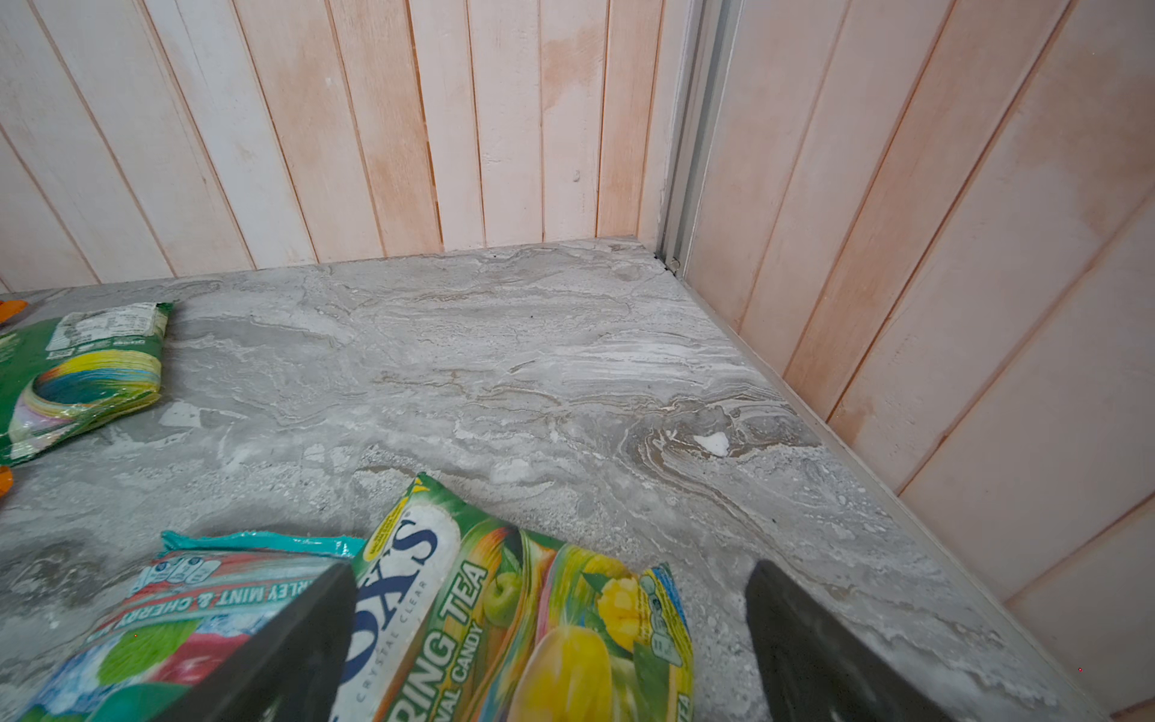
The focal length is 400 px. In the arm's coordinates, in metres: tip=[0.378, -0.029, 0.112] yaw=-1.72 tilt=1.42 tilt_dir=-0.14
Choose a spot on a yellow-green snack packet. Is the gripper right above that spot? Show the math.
Yellow-green snack packet: pixel (507, 625)
Where the gripper would land: (548, 692)
Error right in the picture ≈ -0.016 m
Error up in the picture ≈ 0.021 m
Picture right, in the arm's axes = (cos(yaw), sin(yaw)) = (cos(-1.72), sin(-1.72)) = (-0.149, -0.989)
Picture up, in the arm's axes = (-sin(yaw), cos(yaw)) = (0.989, -0.149)
Move = error right × picture right + error up × picture up = -0.016 × (-0.149, -0.989) + 0.021 × (0.989, -0.149) = (0.023, 0.013) m
Goal = tip + move = (0.378, -0.029) + (0.023, 0.013) = (0.401, -0.016) m
Length of the move = √(0.023² + 0.013²) = 0.026 m
Lined up (within 0.02 m)? 0.026 ≥ 0.02, so no
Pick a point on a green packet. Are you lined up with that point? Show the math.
Green packet: pixel (82, 362)
Where the gripper would land: (548, 692)
Error right in the picture ≈ -0.325 m
Error up in the picture ≈ 0.180 m
Picture right, in the arm's axes = (cos(yaw), sin(yaw)) = (cos(-1.72), sin(-1.72)) = (-0.149, -0.989)
Picture up, in the arm's axes = (-sin(yaw), cos(yaw)) = (0.989, -0.149)
Move = error right × picture right + error up × picture up = -0.325 × (-0.149, -0.989) + 0.180 × (0.989, -0.149) = (0.226, 0.295) m
Goal = tip + move = (0.378, -0.029) + (0.226, 0.295) = (0.604, 0.266) m
Length of the move = √(0.226² + 0.295²) = 0.372 m
Lined up (within 0.02 m)? 0.372 ≥ 0.02, so no
